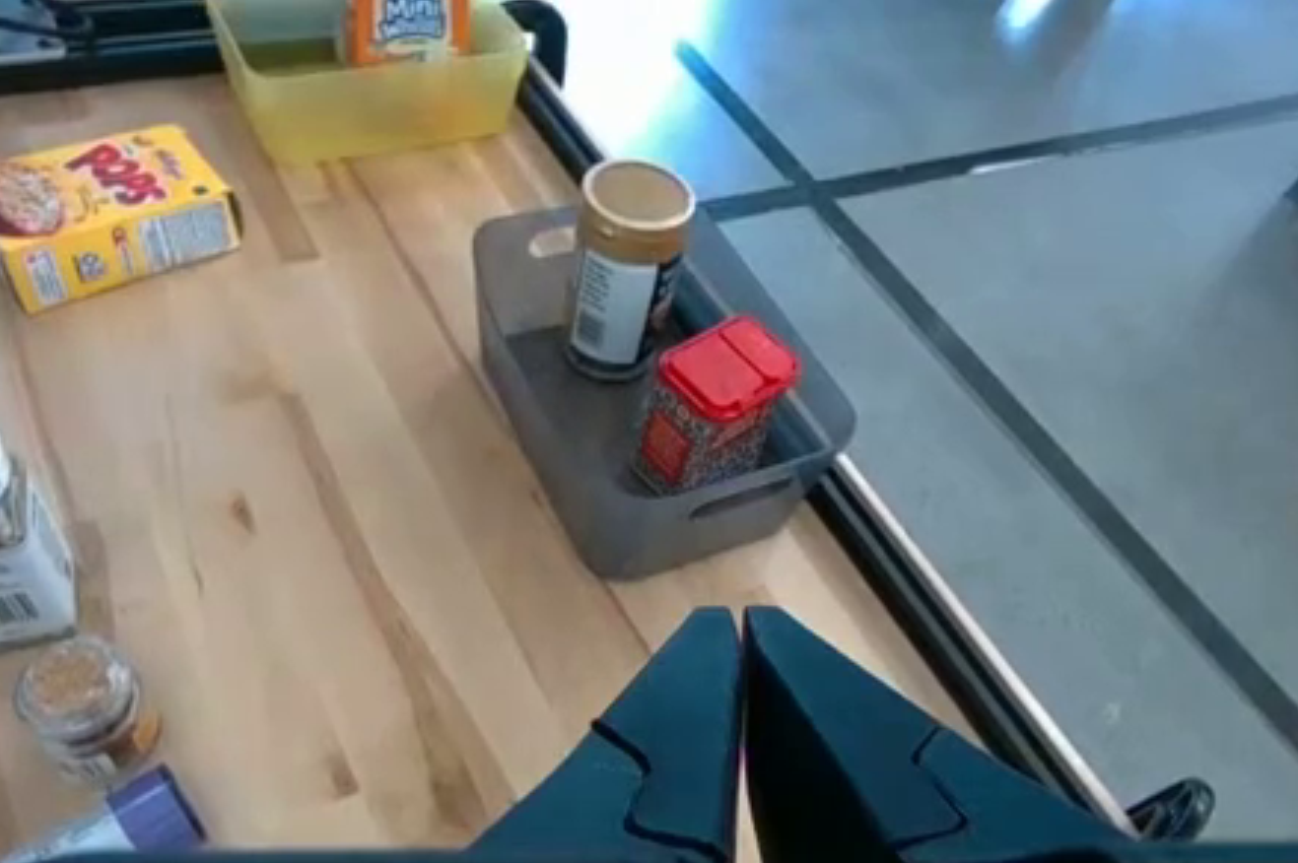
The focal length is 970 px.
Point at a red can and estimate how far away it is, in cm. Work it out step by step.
Location: (725, 370)
Opposite edges: (656, 380), (767, 436)
Apparent size = √((767 − 656)² + (436 − 380)²) = 124 px
Physical size ≈ 6.2 cm
Depth = focal length × physical size / apparent size = 970 × 6.2 / 124 = 48.5 cm
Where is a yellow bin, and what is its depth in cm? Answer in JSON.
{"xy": [326, 110], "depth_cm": 59.8}
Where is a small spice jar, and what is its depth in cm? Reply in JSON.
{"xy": [84, 707], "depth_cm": 34.4}
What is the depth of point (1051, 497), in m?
1.80
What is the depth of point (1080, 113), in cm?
272.2
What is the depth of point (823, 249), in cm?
212.0
